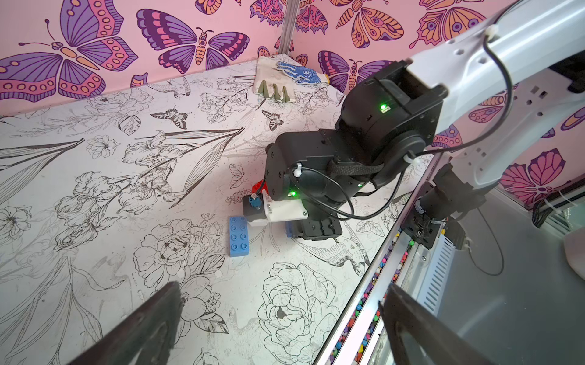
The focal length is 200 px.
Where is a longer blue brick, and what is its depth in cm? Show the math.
Pixel: (238, 235)
Opposite edges: (238, 216), (239, 256)
Size in pixels = √((239 - 238)² + (256 - 216)²) = 40 px
Real size ≈ 6.6 cm
Depth = focal length · real size / size in pixels = 200 · 6.6 / 40 = 33.0 cm
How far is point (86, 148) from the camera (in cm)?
41.6
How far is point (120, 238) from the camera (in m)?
0.333
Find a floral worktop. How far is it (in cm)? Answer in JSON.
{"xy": [95, 221], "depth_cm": 34.0}
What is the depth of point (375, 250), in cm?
42.0
